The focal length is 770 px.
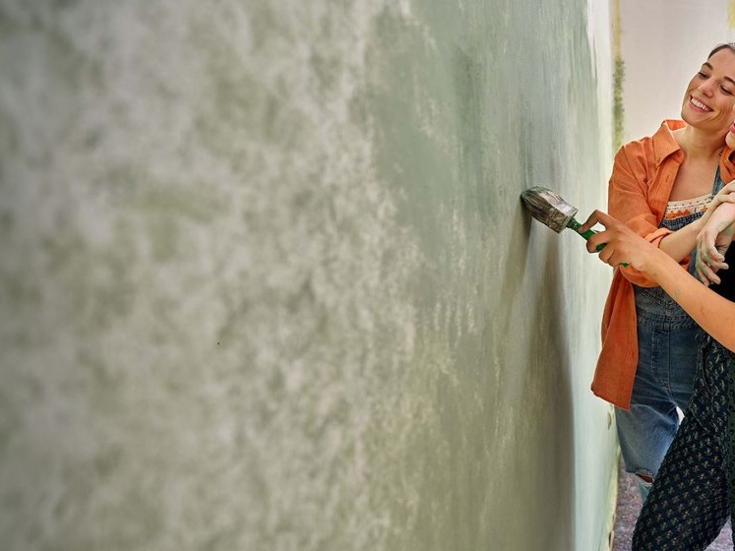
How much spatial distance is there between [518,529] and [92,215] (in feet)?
2.88

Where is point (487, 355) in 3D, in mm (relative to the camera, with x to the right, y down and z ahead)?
(145, 96, 914)

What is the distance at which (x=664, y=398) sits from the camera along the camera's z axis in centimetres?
170

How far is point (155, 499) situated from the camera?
1.16ft

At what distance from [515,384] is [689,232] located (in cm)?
56

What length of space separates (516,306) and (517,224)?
12cm

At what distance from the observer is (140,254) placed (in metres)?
0.34

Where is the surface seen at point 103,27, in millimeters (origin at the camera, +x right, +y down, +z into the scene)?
(-105, -99, 318)

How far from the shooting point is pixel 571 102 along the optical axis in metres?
1.68

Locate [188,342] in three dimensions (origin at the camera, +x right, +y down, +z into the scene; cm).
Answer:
(-8, 3, 37)

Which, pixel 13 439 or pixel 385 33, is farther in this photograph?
pixel 385 33

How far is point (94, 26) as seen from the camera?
0.31 meters

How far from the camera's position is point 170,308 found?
0.36 metres

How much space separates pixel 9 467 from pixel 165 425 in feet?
0.28

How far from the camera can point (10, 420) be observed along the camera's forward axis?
0.28 m

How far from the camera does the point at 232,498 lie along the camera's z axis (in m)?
0.40

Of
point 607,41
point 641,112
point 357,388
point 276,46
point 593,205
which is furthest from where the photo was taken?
point 641,112

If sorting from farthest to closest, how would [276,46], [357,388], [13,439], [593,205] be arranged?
1. [593,205]
2. [357,388]
3. [276,46]
4. [13,439]

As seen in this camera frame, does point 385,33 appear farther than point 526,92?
No

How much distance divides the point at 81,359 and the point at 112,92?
0.11 m

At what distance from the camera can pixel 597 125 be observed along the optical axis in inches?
95.8

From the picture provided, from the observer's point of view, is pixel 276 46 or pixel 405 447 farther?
pixel 405 447

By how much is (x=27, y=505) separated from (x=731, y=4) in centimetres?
371
